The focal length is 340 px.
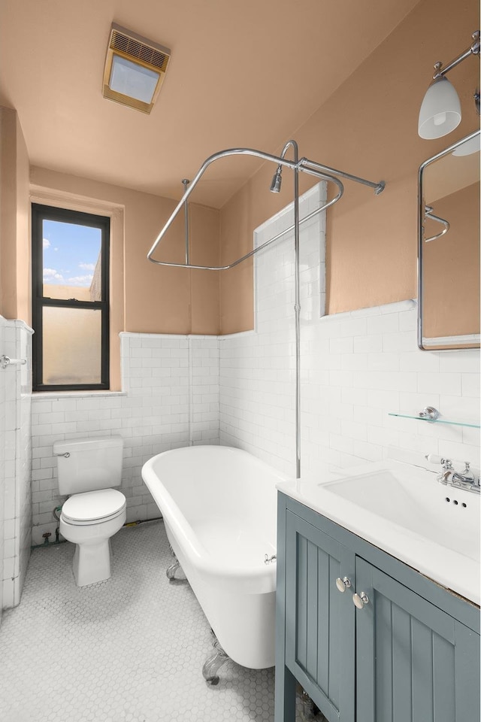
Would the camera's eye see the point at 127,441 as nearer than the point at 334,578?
No

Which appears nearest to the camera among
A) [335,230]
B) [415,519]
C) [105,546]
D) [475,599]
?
[475,599]

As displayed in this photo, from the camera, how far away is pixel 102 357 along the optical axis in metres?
2.89

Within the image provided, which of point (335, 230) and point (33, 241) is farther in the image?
point (33, 241)

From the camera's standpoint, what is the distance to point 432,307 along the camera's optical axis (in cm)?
129

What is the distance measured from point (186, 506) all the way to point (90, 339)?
5.14 ft

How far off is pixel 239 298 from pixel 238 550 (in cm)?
184

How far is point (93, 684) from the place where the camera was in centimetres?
144

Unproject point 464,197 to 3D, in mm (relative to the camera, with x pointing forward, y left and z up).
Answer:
(1197, -788, 576)

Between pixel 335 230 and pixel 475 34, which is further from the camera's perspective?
pixel 335 230

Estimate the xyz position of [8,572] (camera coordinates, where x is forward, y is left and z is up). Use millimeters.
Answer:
(1866, 1273, -1162)

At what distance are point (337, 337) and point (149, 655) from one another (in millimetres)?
1756

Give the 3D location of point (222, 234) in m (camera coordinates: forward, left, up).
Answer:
(3.13, 0.17, 1.17)

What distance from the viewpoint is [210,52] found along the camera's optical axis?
1587 millimetres

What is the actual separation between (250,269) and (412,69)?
1492 millimetres

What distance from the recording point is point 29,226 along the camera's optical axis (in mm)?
2539

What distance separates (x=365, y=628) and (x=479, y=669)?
0.95 ft

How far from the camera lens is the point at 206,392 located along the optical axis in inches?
121

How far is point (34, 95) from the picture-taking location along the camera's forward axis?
6.02ft

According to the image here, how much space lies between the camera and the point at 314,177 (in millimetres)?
1909

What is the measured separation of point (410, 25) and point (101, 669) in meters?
3.05

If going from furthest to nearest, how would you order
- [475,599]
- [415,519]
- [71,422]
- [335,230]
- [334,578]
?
[71,422] > [335,230] > [415,519] > [334,578] > [475,599]

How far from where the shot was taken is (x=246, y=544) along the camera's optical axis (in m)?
2.12
